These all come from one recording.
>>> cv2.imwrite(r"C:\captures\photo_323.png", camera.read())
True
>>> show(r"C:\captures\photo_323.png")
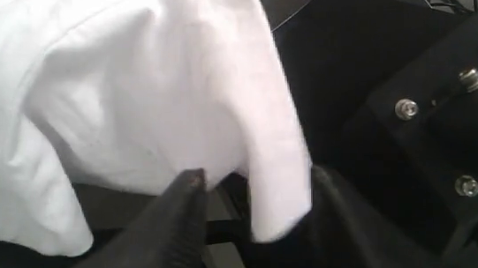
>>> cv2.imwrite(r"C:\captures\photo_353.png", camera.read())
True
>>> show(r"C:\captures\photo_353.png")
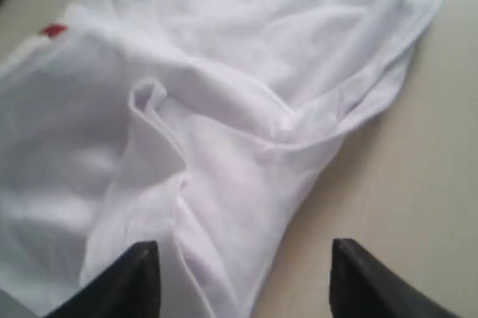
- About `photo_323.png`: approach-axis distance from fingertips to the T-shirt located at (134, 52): 9.2 centimetres
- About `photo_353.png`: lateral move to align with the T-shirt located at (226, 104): Left: 0.8 centimetres
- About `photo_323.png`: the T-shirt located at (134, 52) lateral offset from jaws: Left: 5.7 centimetres
